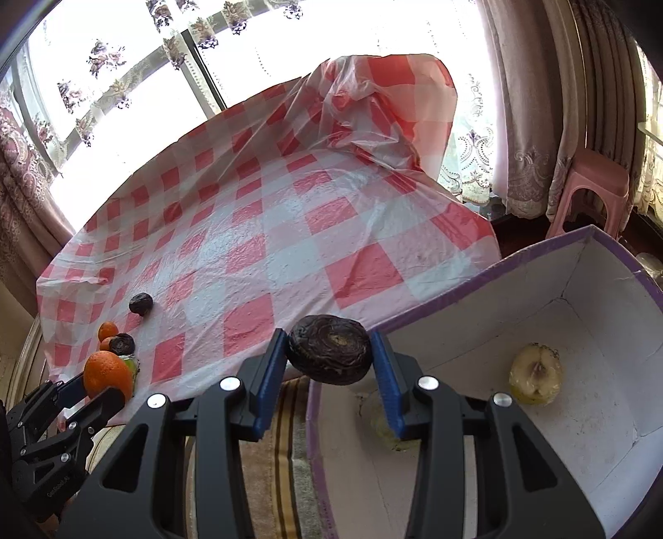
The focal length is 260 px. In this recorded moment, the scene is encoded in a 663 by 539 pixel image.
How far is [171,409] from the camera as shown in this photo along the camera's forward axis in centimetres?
6.4

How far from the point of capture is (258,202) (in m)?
0.397

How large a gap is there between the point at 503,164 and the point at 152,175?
1.253 metres

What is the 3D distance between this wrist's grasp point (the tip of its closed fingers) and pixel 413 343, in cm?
9.5

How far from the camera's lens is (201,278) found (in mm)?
305

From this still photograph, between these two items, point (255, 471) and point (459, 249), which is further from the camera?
point (459, 249)

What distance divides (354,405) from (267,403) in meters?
0.176

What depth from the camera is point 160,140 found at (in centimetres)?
59.6

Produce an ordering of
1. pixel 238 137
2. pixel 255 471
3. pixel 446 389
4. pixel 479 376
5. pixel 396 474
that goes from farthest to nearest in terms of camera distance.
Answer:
pixel 238 137, pixel 479 376, pixel 396 474, pixel 255 471, pixel 446 389

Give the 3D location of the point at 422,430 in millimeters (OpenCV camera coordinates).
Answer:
(28, 48, 64)

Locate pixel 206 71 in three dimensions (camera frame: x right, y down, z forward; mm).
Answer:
(-345, -560, 480)

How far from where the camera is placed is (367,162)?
0.364m

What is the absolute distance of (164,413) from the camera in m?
0.058

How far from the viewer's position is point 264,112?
52.8 centimetres

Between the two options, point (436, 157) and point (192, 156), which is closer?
point (436, 157)

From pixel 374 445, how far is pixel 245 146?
2.028ft

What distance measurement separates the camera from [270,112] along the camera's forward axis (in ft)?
1.718

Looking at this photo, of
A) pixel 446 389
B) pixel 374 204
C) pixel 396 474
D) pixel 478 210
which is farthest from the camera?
pixel 478 210

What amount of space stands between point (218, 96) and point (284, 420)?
2.564ft

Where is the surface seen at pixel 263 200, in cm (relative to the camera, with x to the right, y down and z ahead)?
(-10.8, -11.6, 39.2)

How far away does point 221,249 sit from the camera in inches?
13.22

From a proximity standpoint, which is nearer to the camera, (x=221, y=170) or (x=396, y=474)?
(x=396, y=474)

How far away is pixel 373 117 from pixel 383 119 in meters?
0.028

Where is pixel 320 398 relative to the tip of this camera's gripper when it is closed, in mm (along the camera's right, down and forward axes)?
(-8, 47, 26)

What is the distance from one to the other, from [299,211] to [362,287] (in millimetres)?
165

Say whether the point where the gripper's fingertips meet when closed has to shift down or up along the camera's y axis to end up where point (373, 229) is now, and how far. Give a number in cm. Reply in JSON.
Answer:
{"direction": "up", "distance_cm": 8.0}

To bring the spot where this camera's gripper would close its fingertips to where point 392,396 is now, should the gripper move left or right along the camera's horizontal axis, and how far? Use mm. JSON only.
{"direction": "right", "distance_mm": 19}
